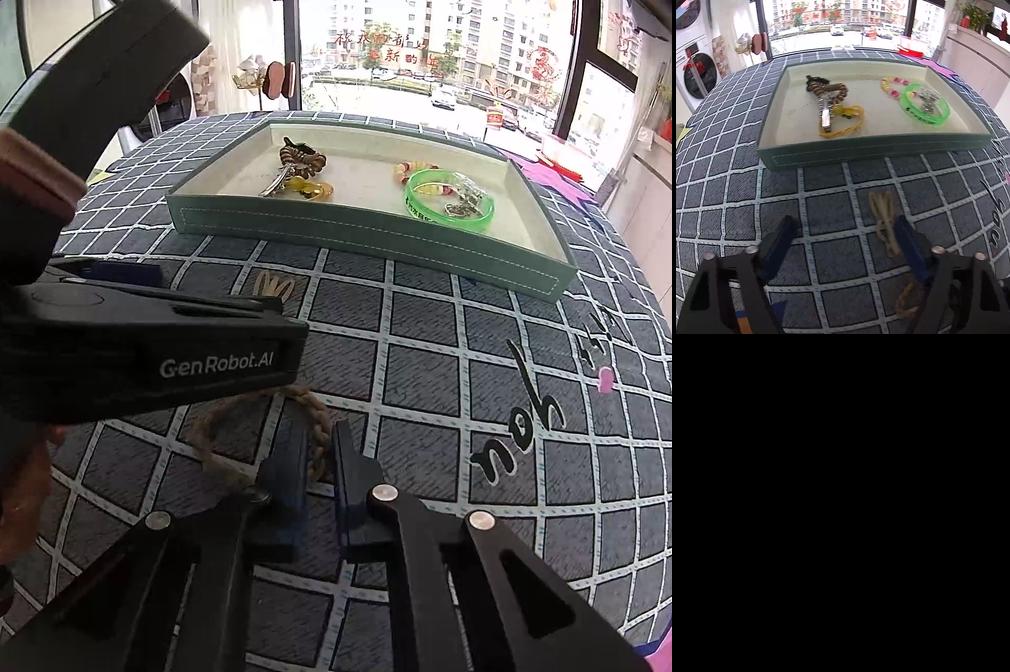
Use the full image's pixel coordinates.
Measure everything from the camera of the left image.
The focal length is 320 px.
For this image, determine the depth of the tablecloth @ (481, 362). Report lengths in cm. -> ~15.6 cm
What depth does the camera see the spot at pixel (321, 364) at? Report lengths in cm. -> ~15.1 cm
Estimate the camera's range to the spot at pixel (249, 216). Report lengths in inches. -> ~7.6 in
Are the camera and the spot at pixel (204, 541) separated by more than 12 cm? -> no
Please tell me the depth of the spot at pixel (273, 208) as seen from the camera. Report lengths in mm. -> ~186 mm
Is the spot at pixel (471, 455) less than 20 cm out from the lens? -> yes
